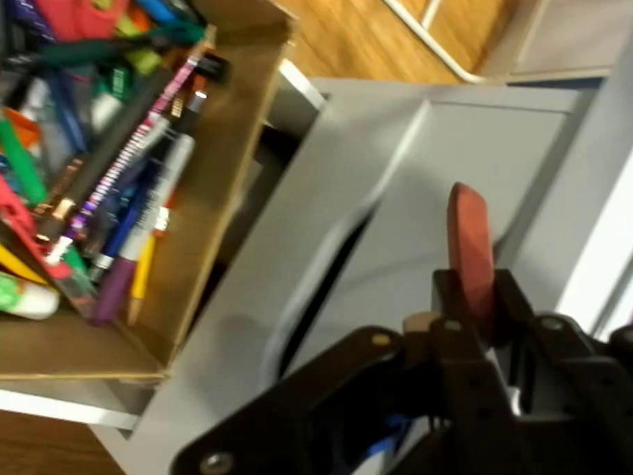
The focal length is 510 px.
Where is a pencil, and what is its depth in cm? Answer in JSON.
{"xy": [143, 268], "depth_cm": 32.5}
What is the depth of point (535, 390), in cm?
12.5
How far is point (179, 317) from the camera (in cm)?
30.2
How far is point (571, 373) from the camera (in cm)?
10.0
